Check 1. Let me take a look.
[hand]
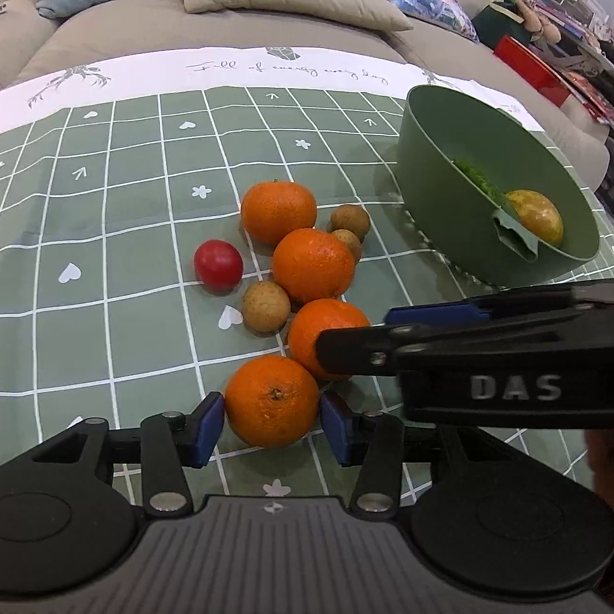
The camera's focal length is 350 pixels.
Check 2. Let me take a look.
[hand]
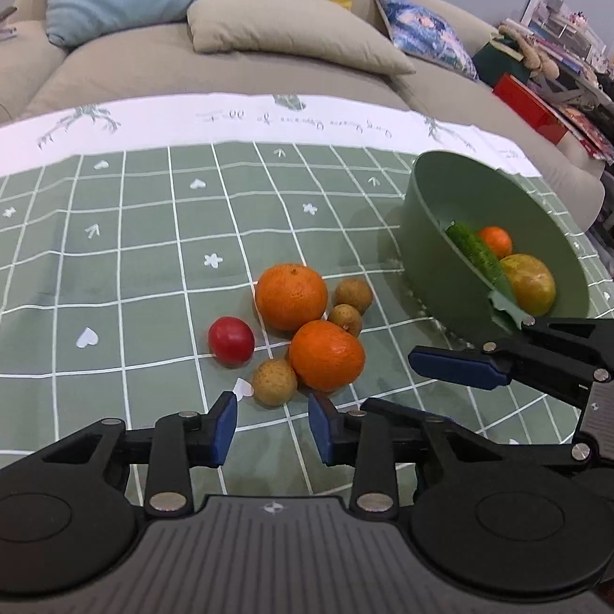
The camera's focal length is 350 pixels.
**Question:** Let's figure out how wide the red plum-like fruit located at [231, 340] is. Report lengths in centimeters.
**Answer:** 2.9

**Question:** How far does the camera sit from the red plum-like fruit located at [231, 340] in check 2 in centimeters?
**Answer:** 20.4

